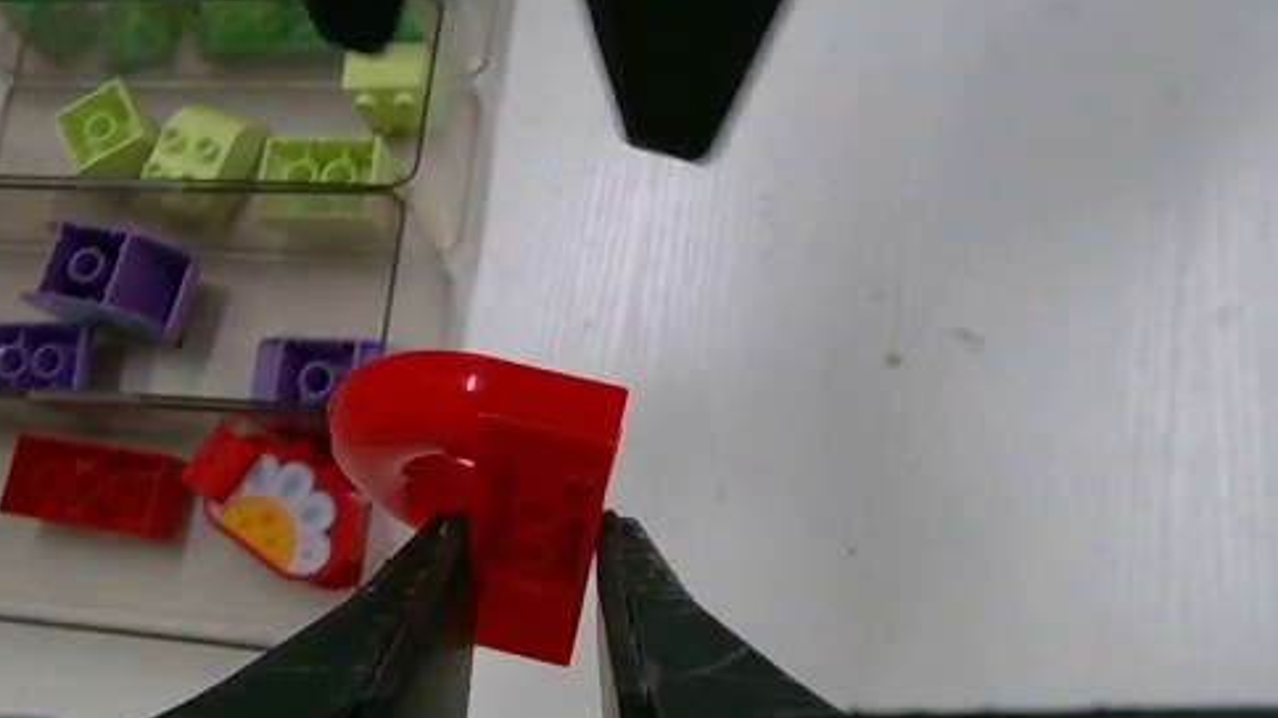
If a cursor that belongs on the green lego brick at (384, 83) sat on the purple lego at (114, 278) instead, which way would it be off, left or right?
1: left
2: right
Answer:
1
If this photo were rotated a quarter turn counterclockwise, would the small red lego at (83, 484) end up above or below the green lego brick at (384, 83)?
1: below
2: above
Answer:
1
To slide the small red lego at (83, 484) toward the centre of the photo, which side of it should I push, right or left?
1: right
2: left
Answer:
2
